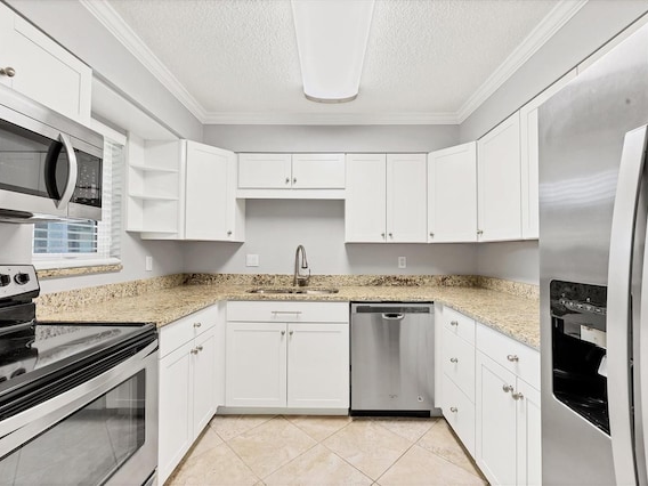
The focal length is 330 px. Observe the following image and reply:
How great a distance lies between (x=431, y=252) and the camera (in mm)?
3159

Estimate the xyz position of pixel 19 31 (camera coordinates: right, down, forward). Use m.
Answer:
(-1.11, -0.77, 1.22)

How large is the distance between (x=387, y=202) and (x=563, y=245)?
84.1 inches

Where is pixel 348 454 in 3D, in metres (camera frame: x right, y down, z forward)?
(0.15, 1.29, 2.04)

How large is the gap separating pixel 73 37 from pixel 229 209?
157cm

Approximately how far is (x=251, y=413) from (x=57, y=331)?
62.8 inches

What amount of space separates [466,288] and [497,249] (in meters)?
0.49

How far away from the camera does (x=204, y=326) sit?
2.14m

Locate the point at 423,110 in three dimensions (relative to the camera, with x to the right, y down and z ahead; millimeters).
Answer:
(888, -1183, 2966)

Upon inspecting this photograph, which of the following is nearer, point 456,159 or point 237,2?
point 237,2

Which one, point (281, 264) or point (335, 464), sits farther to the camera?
point (281, 264)

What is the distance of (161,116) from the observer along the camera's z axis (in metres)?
2.35

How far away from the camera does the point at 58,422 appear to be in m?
0.95

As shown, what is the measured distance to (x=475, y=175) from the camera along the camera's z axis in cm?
261

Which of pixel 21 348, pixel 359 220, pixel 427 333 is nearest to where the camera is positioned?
pixel 21 348

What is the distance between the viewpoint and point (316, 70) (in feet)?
6.88

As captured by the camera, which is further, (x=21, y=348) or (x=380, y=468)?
(x=380, y=468)

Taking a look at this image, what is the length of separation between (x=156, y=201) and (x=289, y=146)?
1231mm

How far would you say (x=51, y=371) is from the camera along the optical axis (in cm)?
92

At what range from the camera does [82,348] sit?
43.4 inches

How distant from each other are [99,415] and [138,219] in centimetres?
179

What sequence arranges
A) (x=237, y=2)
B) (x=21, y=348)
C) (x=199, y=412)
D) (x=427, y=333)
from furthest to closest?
(x=427, y=333)
(x=199, y=412)
(x=237, y=2)
(x=21, y=348)

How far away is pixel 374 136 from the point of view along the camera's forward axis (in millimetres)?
3090
